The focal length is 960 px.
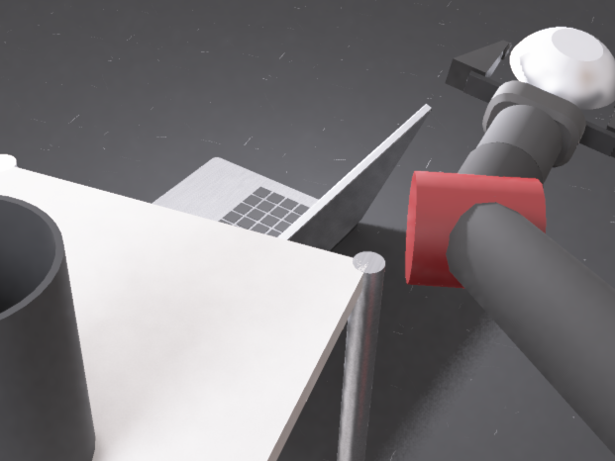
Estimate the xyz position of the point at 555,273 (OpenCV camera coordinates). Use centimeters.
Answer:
(13.9, 2.4, 53.7)

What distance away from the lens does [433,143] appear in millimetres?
1231

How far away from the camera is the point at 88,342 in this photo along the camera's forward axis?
0.48 meters

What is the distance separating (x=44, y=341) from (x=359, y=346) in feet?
0.81

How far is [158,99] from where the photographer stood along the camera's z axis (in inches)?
50.94

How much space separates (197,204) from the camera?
43.22 inches

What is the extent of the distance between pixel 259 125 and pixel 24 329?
0.92 m

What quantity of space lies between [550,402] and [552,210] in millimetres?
302

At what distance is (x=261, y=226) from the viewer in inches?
42.08

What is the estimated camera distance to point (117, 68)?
1.35m

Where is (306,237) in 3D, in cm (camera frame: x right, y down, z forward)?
(-0.1, 0.7, 85.5)

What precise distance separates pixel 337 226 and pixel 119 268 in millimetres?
459

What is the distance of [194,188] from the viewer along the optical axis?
1121mm

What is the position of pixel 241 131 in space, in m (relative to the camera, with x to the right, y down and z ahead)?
(-0.086, -0.129, 1.240)

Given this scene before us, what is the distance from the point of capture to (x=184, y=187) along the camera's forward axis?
44.17 inches

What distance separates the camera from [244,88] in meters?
1.32

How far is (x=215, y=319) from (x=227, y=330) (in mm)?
11
